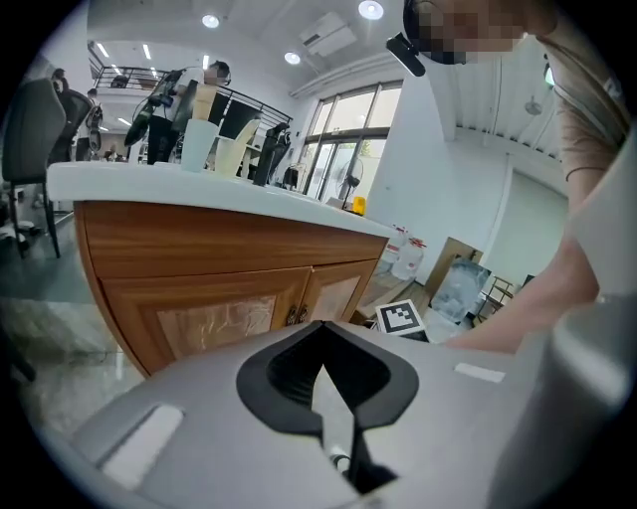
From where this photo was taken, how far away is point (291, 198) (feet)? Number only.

0.5

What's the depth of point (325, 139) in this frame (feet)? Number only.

13.5

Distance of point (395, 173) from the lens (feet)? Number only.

8.3

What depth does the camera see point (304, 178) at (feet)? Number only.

15.7

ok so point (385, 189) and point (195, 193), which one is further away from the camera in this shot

point (385, 189)

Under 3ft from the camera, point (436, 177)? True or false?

false

